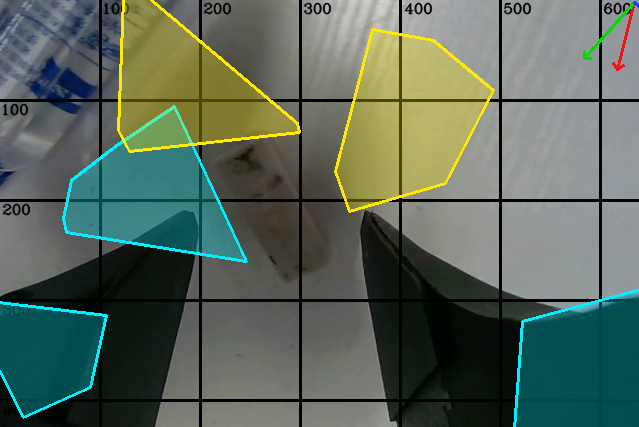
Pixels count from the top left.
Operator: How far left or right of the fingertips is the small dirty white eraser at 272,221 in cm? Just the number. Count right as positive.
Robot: -0.2
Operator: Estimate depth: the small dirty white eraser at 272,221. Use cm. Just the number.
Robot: 14.6
